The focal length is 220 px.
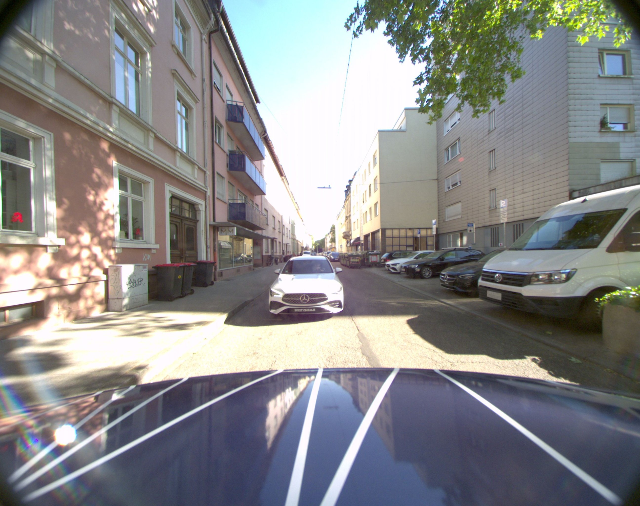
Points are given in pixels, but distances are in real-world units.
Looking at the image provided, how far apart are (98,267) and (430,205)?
24.9m

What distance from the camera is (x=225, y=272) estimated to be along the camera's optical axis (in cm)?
1200

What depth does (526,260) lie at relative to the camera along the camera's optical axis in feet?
15.0

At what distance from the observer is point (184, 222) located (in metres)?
8.72

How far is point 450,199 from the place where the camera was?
21.0 metres

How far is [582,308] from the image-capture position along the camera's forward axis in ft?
12.1

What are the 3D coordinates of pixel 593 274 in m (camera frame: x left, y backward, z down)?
(-4.45, -3.67, 0.31)

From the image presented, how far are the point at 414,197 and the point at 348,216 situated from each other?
23892 millimetres

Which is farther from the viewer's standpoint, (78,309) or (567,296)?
(78,309)

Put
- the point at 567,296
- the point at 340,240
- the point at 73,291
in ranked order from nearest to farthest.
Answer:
1. the point at 567,296
2. the point at 73,291
3. the point at 340,240

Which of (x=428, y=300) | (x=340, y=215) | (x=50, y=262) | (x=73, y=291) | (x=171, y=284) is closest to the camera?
(x=50, y=262)

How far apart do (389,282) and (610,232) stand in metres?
8.13

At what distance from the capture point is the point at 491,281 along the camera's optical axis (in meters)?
4.94

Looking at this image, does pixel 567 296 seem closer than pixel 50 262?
Yes

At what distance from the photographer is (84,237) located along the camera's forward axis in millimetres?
4828

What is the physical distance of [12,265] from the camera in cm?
368

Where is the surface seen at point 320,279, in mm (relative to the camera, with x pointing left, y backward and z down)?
(29, -6003, 634)

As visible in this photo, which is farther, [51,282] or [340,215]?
[340,215]

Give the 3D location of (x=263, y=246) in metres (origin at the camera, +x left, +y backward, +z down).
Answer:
(5.17, -20.03, -0.79)

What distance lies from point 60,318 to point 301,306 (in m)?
4.62

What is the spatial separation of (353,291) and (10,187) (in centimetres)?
927

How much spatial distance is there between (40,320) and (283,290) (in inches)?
170

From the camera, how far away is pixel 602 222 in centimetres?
415
